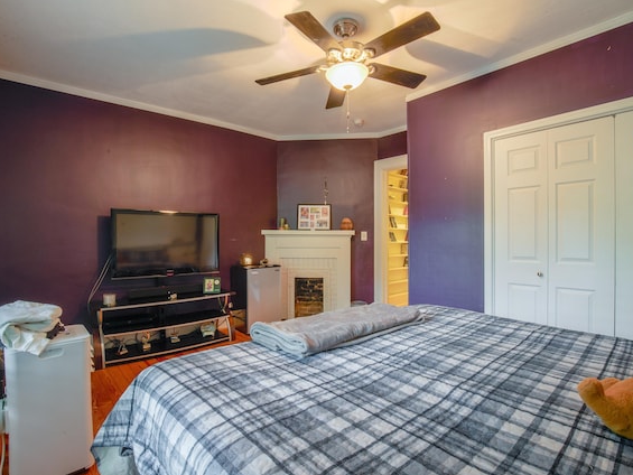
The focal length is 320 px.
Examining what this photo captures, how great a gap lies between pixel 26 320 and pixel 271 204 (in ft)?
10.5

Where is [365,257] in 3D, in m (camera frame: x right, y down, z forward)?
(0.66, 0.26, 4.37)

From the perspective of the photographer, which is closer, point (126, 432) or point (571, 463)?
point (571, 463)

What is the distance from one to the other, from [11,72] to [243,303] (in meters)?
2.95

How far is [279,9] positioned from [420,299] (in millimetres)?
2601

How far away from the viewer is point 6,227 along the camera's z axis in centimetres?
275

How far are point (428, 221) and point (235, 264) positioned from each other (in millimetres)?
2385

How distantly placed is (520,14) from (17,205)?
407cm

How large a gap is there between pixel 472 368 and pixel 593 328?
1.71 metres

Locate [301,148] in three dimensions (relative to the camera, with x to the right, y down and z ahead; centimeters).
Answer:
(-20, -124, 452)

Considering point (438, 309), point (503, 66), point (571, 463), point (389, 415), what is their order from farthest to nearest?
point (503, 66) → point (438, 309) → point (389, 415) → point (571, 463)

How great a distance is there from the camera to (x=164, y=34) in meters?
2.21

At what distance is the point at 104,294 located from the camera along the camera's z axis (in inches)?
123

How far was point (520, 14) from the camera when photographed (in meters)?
2.02

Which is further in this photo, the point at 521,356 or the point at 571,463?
the point at 521,356

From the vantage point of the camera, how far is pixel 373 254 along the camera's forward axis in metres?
4.32

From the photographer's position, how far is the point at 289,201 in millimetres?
4539

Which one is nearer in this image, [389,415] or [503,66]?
[389,415]

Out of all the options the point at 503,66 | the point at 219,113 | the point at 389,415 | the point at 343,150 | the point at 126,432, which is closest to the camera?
the point at 389,415

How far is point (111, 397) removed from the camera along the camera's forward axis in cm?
235

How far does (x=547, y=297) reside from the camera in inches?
94.9

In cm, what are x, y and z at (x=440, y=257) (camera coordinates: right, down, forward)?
(114, 18, 298)

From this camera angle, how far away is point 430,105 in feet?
10.0
